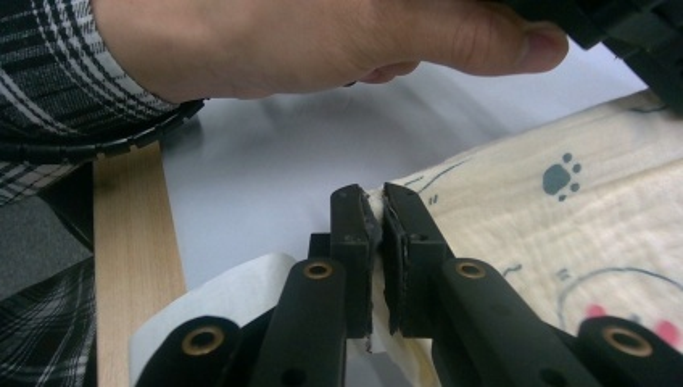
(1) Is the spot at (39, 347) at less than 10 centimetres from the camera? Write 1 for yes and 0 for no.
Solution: 0
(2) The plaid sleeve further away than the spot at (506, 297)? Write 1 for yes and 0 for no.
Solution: 1
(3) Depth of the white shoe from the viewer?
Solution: Not in frame.
